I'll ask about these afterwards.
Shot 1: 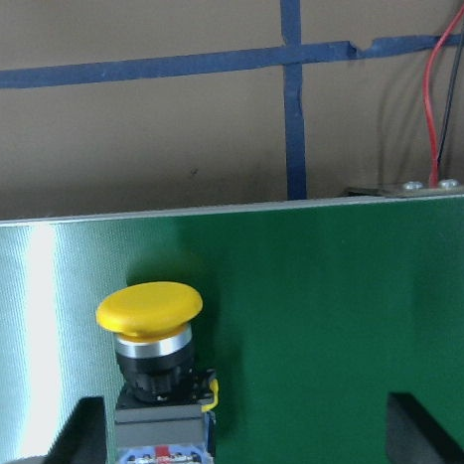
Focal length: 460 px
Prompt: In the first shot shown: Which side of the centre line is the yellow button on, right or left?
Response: left

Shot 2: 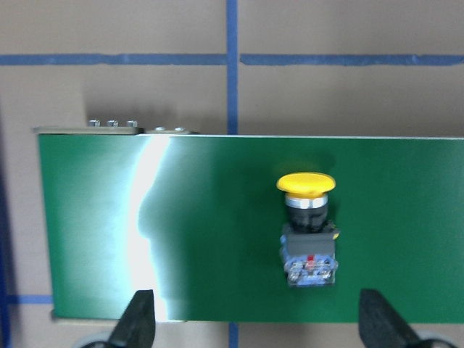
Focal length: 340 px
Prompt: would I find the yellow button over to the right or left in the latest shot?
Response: right

